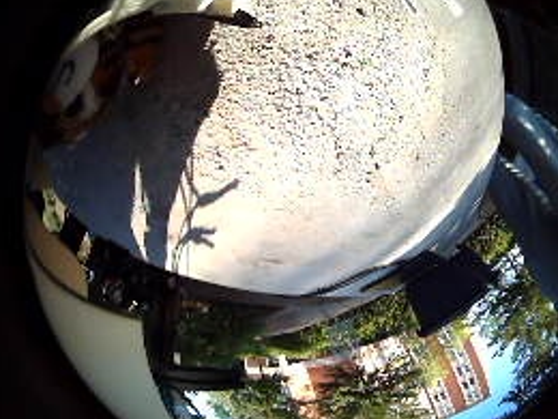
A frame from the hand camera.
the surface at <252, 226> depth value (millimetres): 161
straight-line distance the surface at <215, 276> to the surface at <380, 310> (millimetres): 4608
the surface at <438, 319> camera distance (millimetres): 418
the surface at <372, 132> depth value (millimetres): 99
